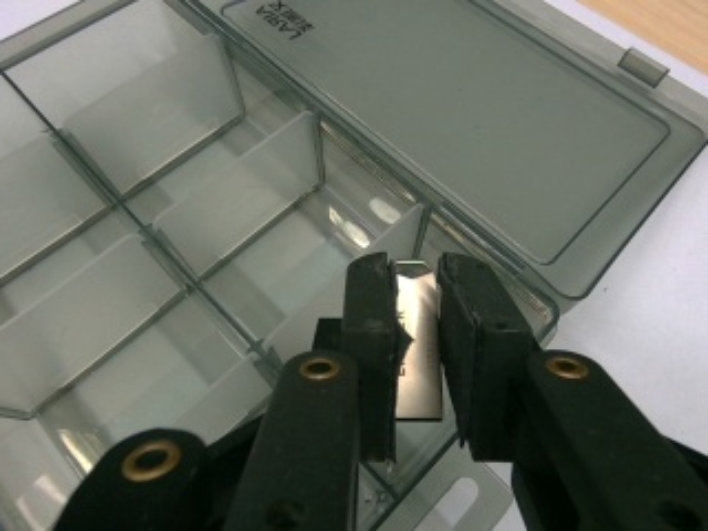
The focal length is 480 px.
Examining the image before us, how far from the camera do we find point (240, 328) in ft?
0.541

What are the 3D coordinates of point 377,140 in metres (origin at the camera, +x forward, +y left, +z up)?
(0.194, -0.010, 0.050)

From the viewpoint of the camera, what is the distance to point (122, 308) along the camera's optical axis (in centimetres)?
15.0

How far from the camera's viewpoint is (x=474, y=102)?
0.668 feet

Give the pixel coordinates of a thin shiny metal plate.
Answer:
(414,366)

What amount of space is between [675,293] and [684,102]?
83 mm

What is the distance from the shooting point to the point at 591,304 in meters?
0.169

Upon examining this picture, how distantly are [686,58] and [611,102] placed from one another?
0.087 meters

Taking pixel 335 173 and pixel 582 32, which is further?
pixel 582 32

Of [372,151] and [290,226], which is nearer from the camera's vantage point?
[372,151]

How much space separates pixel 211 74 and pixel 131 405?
0.118 meters

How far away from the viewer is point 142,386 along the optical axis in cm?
15.8

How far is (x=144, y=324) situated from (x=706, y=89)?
0.254 metres

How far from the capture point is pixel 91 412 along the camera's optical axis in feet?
0.508

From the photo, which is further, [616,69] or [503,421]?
[616,69]

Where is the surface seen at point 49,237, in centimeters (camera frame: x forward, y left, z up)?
(17.5, 10.8, 1.0)

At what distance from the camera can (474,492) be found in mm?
133

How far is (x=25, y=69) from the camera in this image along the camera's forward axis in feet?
0.563
